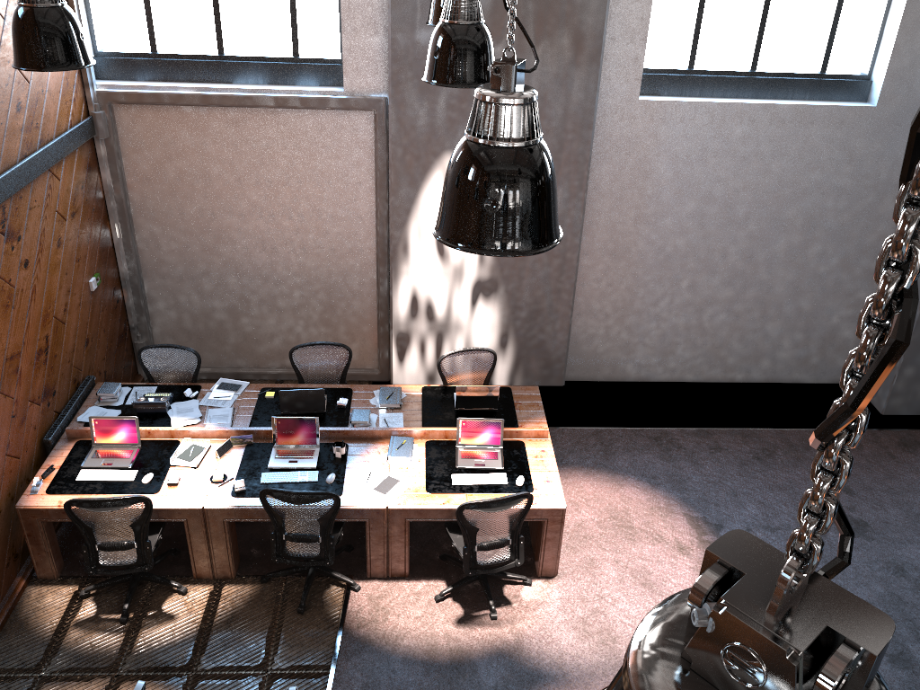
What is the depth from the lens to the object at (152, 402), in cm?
704.7
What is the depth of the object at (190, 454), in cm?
646.8
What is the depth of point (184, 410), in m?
7.007
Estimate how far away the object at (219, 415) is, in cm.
693.3
